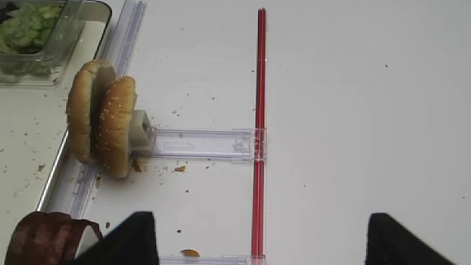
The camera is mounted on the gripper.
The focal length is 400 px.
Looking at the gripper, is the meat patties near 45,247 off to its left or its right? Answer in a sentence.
The lateral correction needed for the meat patties near 45,247 is to the left.
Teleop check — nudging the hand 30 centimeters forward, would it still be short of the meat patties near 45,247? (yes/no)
no
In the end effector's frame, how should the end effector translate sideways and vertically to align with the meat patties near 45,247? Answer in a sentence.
It's 14.6 centimeters left and 9.7 centimeters down in the gripper's frame.
